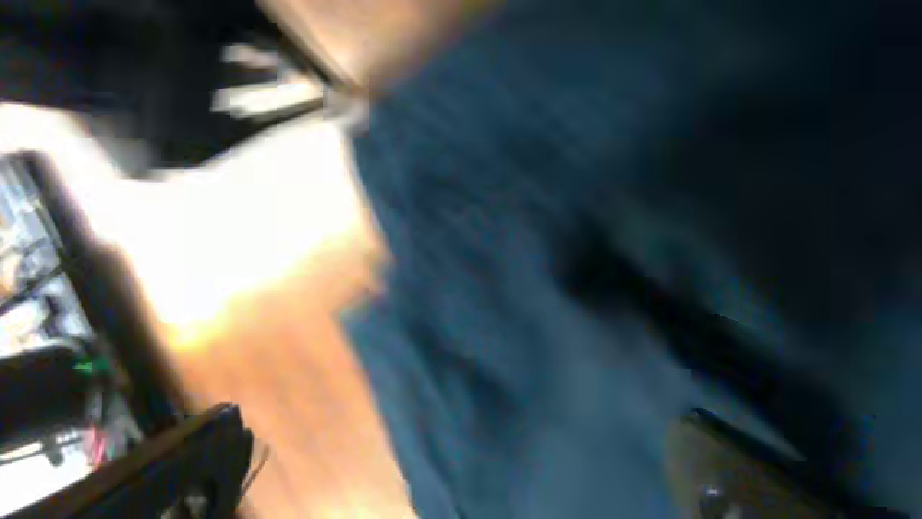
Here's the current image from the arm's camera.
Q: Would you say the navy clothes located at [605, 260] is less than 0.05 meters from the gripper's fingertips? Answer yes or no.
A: no
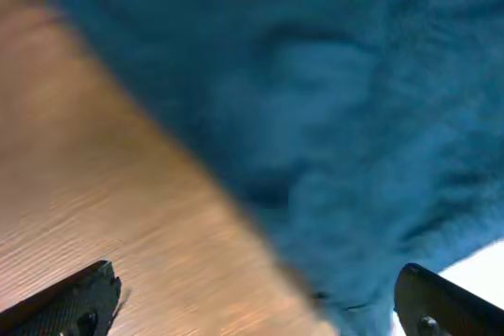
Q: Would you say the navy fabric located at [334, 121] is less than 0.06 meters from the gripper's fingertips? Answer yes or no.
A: no
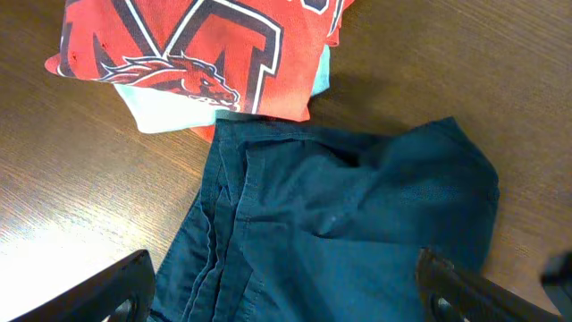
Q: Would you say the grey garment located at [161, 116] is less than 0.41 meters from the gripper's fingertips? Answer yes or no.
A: yes
